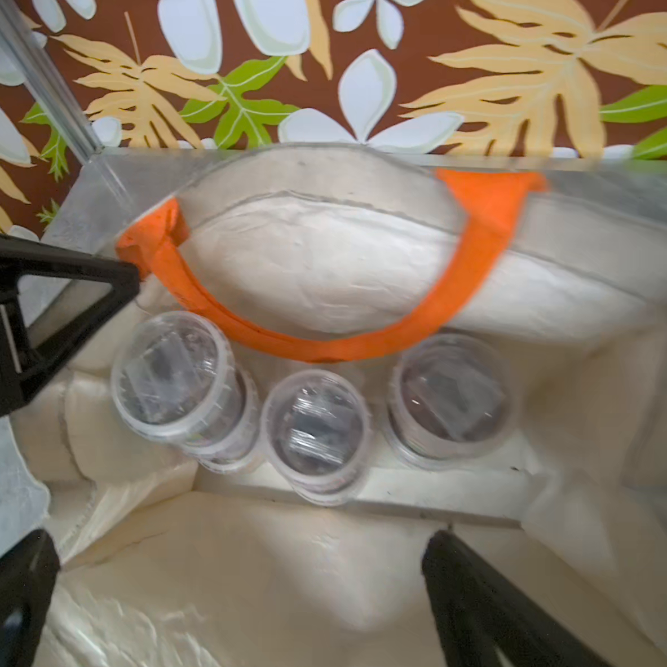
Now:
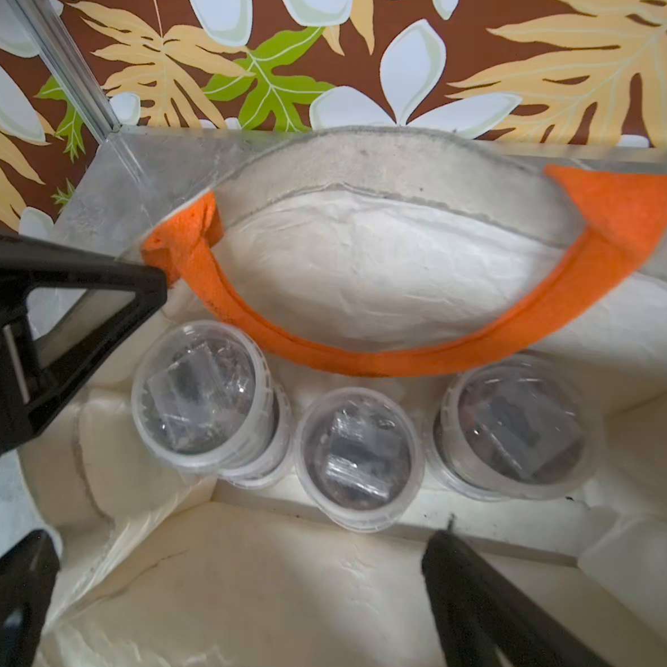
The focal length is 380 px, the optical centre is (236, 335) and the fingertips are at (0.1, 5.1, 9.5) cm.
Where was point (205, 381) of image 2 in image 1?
[176, 364]
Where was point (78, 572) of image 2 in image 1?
[65, 526]
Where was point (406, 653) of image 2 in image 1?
[369, 611]
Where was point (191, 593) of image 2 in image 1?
[171, 565]
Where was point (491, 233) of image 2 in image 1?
[408, 227]
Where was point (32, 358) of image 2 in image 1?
[23, 336]
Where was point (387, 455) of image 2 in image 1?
[341, 427]
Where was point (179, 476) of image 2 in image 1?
[157, 456]
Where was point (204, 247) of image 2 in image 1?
[170, 245]
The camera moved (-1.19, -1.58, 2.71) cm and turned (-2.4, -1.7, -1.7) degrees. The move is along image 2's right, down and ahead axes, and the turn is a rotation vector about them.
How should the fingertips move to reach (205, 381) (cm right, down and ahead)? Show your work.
In image 1: (176, 364)
Lens distortion: small
With the camera's turn undone = (176, 364) rotated by (2.4, 1.7, 1.7) degrees = (187, 346)
Parallax in y = 346 − 381 = -35 px
Pixels from centre = 346 − 335 = 11 px
Depth = (focal length × move down − pixels from centre × move ahead) / parallax = (380 × (-1.58) − 11 × 2.71) / (-35) = (-600.4 − 29.81) / (-35) = -630.21 / (-35) = 18.0 cm
Right of the camera ≈ -1.5 cm
Down from the camera ≈ 2.0 cm
Offset = (right, down, depth) − fingertips = (-1.5, 2.0, 18.0) − (0.1, 5.1, 9.5) = (-1.6, -3.1, 8.5) cm
If I closed now, would that point be between the fingertips? no
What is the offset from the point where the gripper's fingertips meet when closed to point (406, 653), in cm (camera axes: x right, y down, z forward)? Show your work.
In image 1: (369, 611)
Lens distortion: small
With the camera's turn undone = (369, 611) rotated by (2.4, 1.7, 1.7) degrees = (370, 594)
Parallax in y = 594 − 653 = -59 px
Pixels from centre = 594 − 335 = 259 px
Depth = (focal length × move down − pixels from centre × move ahead) / parallax = (380 × (-1.58) − 259 × 2.71) / (-59) = (-600.4 − 701.89) / (-59) = -1302.29 / (-59) = 22.1 cm
Right of the camera ≈ 9.9 cm
Down from the camera ≈ 17.3 cm
Offset = (right, down, depth) − fingertips = (9.9, 17.3, 22.1) − (0.1, 5.1, 9.5) = (9.8, 12.2, 12.6) cm
If I closed now, would that point be between the fingertips? no
